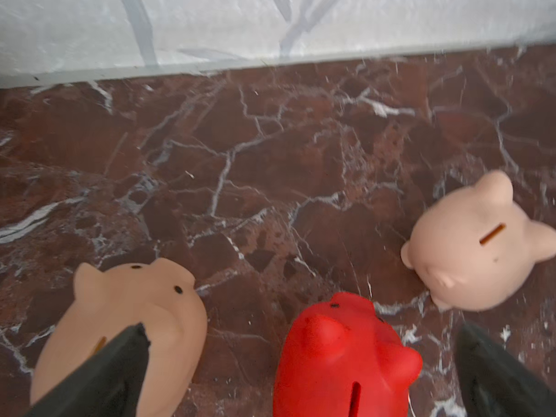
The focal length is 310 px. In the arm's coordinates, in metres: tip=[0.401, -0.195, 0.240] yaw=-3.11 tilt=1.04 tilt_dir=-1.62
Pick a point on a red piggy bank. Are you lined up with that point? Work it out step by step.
Red piggy bank: at (347, 372)
Going straight down, the gripper lands at: (264, 363)
Error right in the picture: about 0.052 m
Error up in the picture: about -0.007 m
Picture right, in the arm's axes = (cos(yaw), sin(yaw)) = (cos(-3.11), sin(-3.11)) = (-1.000, -0.032)
Picture up, in the arm's axes = (-sin(yaw), cos(yaw)) = (0.032, -1.000)
Move = error right * picture right + error up * picture up = 0.052 * (-1.000, -0.032) + (-0.007) * (0.032, -1.000) = (-0.052, 0.005) m
New position = tip + move = (0.401, -0.195) + (-0.052, 0.005) = (0.349, -0.190) m
Length of the move = sqrt((-0.052)^2 + 0.005^2) = 0.052 m
Lined up (within 0.02 m)? 0.052 >= 0.02, so no
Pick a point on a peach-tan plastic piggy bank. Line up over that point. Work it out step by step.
Peach-tan plastic piggy bank: at (473, 250)
Going straight down, the gripper lands at: (264, 363)
Error right in the picture: about 0.169 m
Error up in the picture: about 0.076 m
Picture right, in the arm's axes = (cos(yaw), sin(yaw)) = (cos(-3.11), sin(-3.11)) = (-1.000, -0.032)
Picture up, in the arm's axes = (-sin(yaw), cos(yaw)) = (0.032, -1.000)
Move = error right * picture right + error up * picture up = 0.169 * (-1.000, -0.032) + 0.076 * (0.032, -1.000) = (-0.167, -0.081) m
New position = tip + move = (0.401, -0.195) + (-0.167, -0.081) = (0.234, -0.276) m
Length of the move = sqrt((-0.167)^2 + (-0.081)^2) = 0.186 m
Lined up before the move (within 0.02 m)? 0.186 >= 0.02, so no
